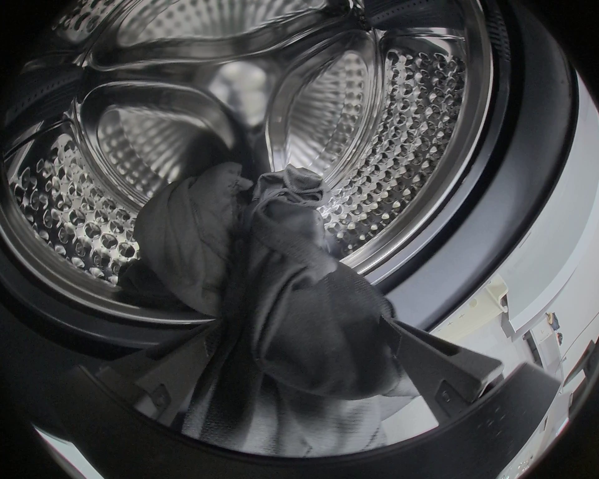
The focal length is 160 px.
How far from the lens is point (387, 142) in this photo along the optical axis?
9.91 inches

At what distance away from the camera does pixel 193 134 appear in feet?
0.57

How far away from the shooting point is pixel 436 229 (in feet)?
0.38

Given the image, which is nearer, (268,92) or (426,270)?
(426,270)

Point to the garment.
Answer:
[300,294]

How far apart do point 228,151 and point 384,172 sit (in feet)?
0.87

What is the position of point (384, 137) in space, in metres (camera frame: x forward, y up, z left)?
(0.256, 0.195, -0.165)

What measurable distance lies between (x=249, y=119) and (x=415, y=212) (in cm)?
22.6

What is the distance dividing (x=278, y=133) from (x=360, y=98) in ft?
0.65

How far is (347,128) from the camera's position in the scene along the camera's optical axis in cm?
29.0

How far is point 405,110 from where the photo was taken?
0.20 m

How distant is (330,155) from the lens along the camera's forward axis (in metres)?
0.32

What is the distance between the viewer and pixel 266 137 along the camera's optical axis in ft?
0.68

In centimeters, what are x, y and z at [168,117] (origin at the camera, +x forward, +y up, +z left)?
(14.2, 15.8, 16.8)

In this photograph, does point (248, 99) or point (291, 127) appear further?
point (291, 127)

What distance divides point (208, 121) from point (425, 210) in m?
0.27

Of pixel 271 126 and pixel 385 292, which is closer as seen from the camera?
pixel 385 292

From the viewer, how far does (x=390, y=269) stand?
0.432 feet
